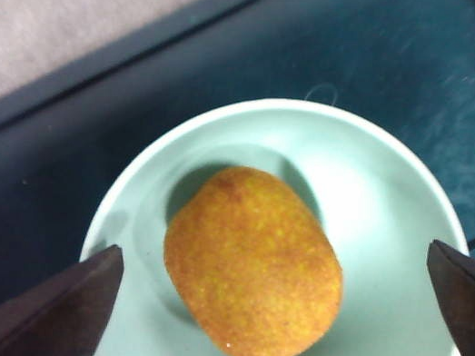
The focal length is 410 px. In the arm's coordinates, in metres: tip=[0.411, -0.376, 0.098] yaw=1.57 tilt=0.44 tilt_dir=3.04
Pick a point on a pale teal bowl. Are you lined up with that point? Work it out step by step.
Pale teal bowl: pixel (389, 210)
Spot straight below the gripper: (277, 244)
Error right in the image: about 0.046 m
Error up in the image: about 0.010 m
Image right, in the arm's axes = (cos(yaw), sin(yaw)) = (cos(1.57), sin(1.57)) = (0.001, 1.000)
Image up, in the arm's axes = (-sin(yaw), cos(yaw)) = (-1.000, 0.001)
Move = error right * image right + error up * image up = 0.046 * (0.001, 1.000) + 0.010 * (-1.000, 0.001) = (-0.010, 0.046) m
Target = tip + move = (0.411, -0.376) + (-0.010, 0.046) = (0.401, -0.330) m
Length of the move = sqrt((-0.010)^2 + 0.046^2) = 0.047 m
Lined up (within 0.02 m)? 0.047 >= 0.02, so no
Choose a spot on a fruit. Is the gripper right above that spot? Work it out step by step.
Fruit: pixel (252, 265)
Spot straight below the gripper: (277, 244)
Error right in the image: about -0.009 m
Error up in the image: about -0.007 m
Image right, in the arm's axes = (cos(yaw), sin(yaw)) = (cos(1.57), sin(1.57)) = (0.001, 1.000)
Image up, in the arm's axes = (-sin(yaw), cos(yaw)) = (-1.000, 0.001)
Move = error right * image right + error up * image up = -0.009 * (0.001, 1.000) + (-0.007) * (-1.000, 0.001) = (0.007, -0.009) m
Target = tip + move = (0.411, -0.376) + (0.007, -0.009) = (0.418, -0.385) m
Length of the move = sqrt(0.007^2 + (-0.009)^2) = 0.011 m
Lined up (within 0.02 m)? 0.011 < 0.02, so yes
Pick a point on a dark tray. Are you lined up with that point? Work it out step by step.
Dark tray: pixel (252, 54)
Spot straight below the gripper: (277, 244)
Error right in the image: about -0.010 m
Error up in the image: about 0.081 m
Image right, in the arm's axes = (cos(yaw), sin(yaw)) = (cos(1.57), sin(1.57)) = (0.001, 1.000)
Image up, in the arm's axes = (-sin(yaw), cos(yaw)) = (-1.000, 0.001)
Move = error right * image right + error up * image up = -0.010 * (0.001, 1.000) + 0.081 * (-1.000, 0.001) = (-0.081, -0.010) m
Target = tip + move = (0.411, -0.376) + (-0.081, -0.010) = (0.330, -0.386) m
Length of the move = sqrt((-0.081)^2 + (-0.010)^2) = 0.082 m
Lined up (within 0.02 m)? 0.082 >= 0.02, so no
